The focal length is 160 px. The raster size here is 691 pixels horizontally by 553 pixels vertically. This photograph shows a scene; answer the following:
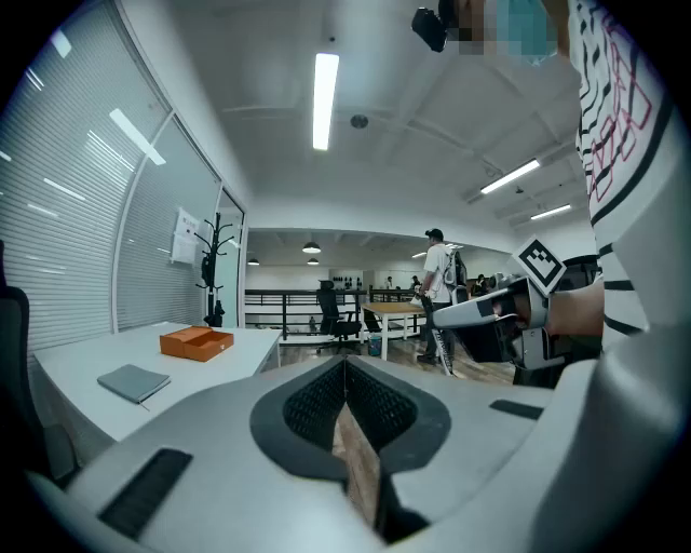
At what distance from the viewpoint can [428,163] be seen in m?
2.85

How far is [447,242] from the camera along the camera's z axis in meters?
3.67

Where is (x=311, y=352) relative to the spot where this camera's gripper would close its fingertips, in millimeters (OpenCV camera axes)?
(-534, 1175, 2367)

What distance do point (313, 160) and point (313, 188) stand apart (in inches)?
24.33

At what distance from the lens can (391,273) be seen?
4.95 metres

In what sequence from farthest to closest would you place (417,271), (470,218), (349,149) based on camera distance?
(417,271) → (470,218) → (349,149)

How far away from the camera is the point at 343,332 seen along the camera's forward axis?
2.35m

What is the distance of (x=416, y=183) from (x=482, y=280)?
399.7 centimetres

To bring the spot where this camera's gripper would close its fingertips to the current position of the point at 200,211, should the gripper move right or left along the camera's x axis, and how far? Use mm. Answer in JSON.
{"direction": "left", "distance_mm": 1532}

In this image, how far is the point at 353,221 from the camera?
10.312ft

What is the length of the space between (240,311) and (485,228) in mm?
6613

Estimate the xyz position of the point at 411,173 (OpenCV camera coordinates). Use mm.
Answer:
(1562, -2390, 3231)

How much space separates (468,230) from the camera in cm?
378.9

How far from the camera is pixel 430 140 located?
2246 mm

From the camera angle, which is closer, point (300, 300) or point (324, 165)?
point (324, 165)

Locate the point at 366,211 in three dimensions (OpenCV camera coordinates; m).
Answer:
(0.464, -1.360, 3.211)

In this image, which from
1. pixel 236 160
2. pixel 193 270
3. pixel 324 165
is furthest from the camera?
pixel 324 165

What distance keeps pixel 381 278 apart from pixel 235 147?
4.59 m

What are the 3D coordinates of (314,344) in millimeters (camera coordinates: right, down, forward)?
(-535, 1228, 2833)

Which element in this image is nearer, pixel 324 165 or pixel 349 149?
pixel 349 149

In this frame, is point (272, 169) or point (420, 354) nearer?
point (420, 354)

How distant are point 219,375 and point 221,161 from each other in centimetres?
244.4

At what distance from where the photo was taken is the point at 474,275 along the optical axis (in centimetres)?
475.7

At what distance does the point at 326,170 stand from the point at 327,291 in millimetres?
2521

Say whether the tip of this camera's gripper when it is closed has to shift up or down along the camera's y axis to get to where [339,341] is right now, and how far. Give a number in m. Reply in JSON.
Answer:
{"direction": "down", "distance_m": 0.982}

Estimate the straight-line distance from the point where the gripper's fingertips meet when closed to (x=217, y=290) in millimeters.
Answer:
1685

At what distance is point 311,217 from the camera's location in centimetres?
298.8
